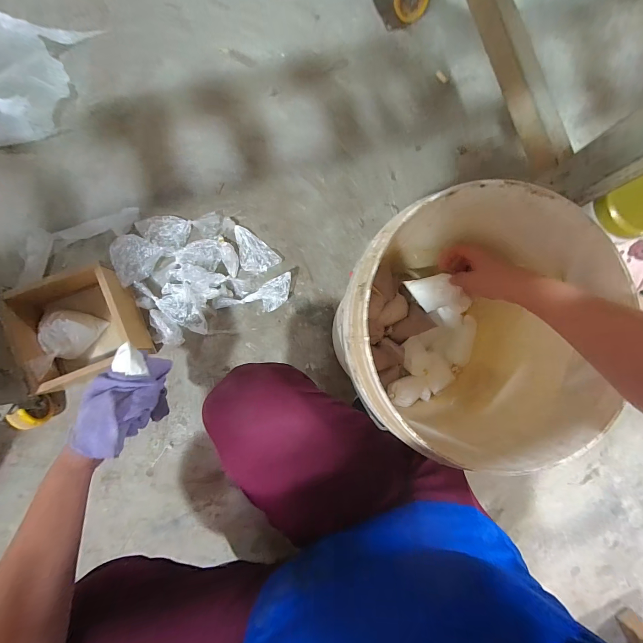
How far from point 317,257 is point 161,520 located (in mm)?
612

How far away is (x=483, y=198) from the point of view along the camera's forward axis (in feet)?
1.147

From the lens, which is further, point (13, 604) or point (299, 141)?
point (299, 141)

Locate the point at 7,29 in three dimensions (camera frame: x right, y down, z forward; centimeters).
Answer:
(-60.8, -56.5, 59.5)

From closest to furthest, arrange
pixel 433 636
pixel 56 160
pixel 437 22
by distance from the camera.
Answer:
pixel 433 636 → pixel 56 160 → pixel 437 22

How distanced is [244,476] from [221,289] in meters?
0.385

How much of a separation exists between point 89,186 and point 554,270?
33.39 inches

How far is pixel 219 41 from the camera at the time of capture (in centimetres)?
69.2

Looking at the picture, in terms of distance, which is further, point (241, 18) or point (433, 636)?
point (241, 18)

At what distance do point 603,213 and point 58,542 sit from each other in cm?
84.5

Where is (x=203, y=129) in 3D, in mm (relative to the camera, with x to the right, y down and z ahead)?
(-257, -418, 670)

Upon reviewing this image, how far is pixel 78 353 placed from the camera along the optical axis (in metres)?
0.582

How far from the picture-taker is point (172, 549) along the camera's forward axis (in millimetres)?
587

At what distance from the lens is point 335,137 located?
2.243 ft

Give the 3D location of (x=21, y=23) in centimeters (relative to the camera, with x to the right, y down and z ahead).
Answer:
(-59.3, -58.9, 60.6)

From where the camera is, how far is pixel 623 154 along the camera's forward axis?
0.356 meters

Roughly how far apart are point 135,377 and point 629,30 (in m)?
1.346

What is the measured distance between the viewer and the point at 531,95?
48.6 centimetres

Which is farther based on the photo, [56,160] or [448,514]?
[56,160]

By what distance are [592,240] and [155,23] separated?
3.101ft

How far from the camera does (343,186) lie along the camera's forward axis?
26.91 inches

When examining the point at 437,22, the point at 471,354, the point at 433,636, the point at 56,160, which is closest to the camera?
the point at 433,636

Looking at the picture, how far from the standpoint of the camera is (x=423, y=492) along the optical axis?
0.382m
